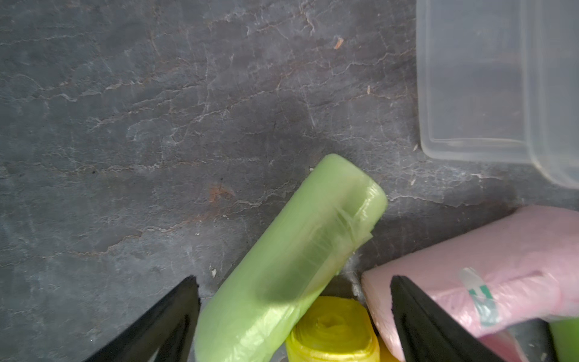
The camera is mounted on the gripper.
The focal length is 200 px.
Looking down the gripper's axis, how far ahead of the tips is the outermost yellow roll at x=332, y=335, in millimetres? About 6 mm
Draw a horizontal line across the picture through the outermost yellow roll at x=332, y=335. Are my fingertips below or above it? Above
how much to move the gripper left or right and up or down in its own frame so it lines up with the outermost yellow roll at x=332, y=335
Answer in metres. Right by 0.024 m, down by 0.048 m
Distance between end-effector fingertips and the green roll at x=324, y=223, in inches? About 1.4 in
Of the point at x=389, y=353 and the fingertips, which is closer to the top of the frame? The fingertips
